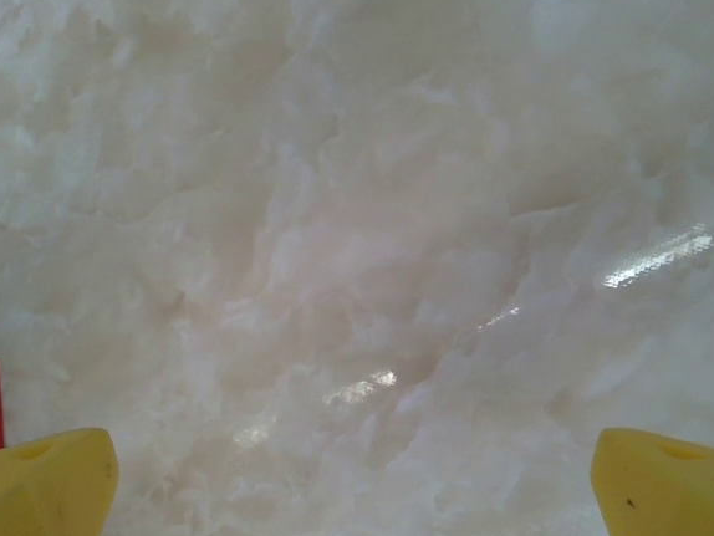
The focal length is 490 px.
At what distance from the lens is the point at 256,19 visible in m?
0.218

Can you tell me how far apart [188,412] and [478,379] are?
132 mm

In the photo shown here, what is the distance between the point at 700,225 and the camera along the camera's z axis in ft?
0.524

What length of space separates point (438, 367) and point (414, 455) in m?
0.036

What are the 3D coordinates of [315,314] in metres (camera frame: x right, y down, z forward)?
(-0.017, 0.019, 0.204)

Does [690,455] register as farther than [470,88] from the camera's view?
No

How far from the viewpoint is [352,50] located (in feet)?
0.663

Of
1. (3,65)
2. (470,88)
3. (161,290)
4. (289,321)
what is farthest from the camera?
(3,65)

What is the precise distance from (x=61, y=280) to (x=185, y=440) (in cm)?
10.9

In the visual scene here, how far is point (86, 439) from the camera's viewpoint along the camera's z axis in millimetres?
85

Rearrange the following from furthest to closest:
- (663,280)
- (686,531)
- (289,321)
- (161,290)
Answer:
(161,290) → (289,321) → (663,280) → (686,531)

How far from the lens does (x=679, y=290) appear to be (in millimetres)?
161

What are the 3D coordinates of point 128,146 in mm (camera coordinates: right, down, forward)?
(-113, -60, 240)

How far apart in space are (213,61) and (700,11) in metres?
0.191

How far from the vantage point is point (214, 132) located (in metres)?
0.223

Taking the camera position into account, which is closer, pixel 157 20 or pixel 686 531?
pixel 686 531

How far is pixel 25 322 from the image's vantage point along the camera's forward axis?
26.1cm

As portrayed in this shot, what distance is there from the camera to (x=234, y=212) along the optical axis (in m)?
0.219

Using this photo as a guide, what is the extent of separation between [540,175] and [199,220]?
0.147m

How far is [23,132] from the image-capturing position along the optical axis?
26.5 cm

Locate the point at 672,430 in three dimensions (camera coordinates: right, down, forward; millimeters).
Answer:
(104, 54, 160)

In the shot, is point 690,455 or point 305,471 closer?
point 690,455

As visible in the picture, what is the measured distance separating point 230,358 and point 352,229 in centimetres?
8.0
